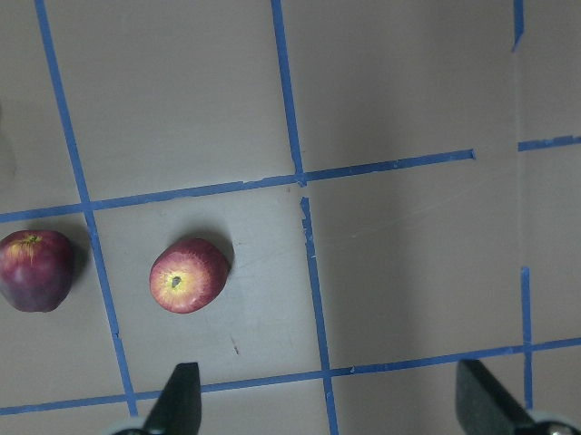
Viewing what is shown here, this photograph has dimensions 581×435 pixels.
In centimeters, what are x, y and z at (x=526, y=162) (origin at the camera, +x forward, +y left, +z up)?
(45.3, -25.1, 6.1)

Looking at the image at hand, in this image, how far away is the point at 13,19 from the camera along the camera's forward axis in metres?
0.427

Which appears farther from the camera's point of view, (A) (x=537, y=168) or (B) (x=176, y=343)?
(B) (x=176, y=343)

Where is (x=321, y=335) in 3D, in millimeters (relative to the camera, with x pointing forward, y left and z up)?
(496, -34, -138)

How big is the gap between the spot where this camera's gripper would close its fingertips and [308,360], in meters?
0.360

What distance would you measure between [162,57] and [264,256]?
238 mm

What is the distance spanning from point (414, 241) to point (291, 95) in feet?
0.686

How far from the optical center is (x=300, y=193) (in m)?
0.462

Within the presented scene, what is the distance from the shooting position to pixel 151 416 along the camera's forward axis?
11.3 centimetres

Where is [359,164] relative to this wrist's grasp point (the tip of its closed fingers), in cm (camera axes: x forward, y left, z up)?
(29.5, -6.0, 11.7)

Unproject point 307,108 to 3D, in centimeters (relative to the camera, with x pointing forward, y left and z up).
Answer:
(44.4, -1.5, 11.7)

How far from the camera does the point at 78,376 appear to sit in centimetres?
50.9

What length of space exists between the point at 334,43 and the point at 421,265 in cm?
25.9

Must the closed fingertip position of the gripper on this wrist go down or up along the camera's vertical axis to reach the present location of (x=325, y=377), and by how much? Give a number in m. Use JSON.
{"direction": "down", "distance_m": 0.133}

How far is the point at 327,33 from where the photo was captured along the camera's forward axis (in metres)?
0.429

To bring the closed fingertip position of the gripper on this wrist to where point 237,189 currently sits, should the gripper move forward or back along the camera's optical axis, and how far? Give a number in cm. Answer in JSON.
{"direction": "forward", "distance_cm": 30.2}

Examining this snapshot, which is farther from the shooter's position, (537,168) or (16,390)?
(16,390)

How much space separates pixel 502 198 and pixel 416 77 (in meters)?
0.162

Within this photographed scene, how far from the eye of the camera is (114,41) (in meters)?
0.431

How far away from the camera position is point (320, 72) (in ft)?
1.432

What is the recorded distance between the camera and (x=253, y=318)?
0.492 meters

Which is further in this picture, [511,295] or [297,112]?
[511,295]

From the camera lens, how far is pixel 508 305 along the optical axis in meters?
0.485

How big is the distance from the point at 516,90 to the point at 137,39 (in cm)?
39.5

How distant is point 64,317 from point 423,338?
42.2 cm
